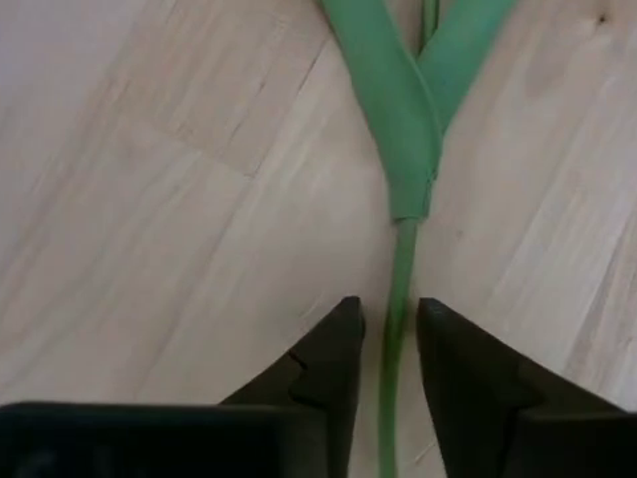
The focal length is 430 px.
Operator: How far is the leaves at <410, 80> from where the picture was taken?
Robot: 10 centimetres
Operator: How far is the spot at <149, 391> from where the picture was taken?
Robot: 9 centimetres
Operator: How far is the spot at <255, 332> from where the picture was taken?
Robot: 9 centimetres
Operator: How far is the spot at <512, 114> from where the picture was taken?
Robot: 10 centimetres
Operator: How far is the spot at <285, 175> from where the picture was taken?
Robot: 10 centimetres
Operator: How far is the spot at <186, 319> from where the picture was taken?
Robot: 10 centimetres
